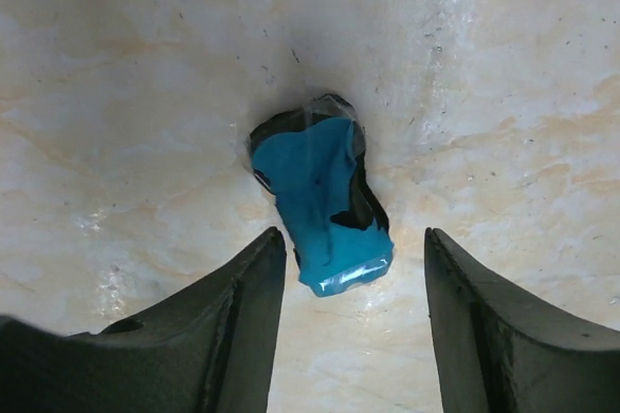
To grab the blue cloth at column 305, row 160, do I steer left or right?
Left.
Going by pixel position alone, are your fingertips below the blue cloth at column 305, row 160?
Yes.
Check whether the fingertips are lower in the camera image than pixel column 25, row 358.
No.
